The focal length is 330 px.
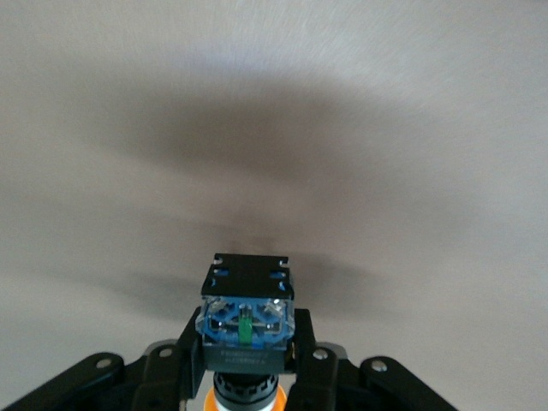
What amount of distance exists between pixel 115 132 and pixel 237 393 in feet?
0.404

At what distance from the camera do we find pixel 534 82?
13.2cm

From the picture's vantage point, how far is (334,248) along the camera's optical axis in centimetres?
16.2

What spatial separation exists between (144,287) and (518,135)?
0.190 metres

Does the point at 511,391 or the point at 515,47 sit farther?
the point at 511,391

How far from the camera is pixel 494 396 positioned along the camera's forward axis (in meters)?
0.197

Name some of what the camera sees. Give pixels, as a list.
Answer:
- orange cap (280, 400)

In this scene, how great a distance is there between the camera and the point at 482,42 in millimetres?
127

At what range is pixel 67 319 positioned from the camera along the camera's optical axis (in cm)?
18.1

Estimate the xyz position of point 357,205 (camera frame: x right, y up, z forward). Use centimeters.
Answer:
(3.8, 0.0, 15.3)

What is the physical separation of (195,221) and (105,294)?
68mm

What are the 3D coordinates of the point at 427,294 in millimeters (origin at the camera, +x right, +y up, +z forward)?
(79, -46, 171)

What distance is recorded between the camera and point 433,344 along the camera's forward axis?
18.3 cm

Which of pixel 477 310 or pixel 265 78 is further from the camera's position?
pixel 477 310

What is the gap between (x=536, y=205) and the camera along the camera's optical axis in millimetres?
151

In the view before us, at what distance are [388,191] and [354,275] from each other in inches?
1.82

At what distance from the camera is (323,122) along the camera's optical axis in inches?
5.50
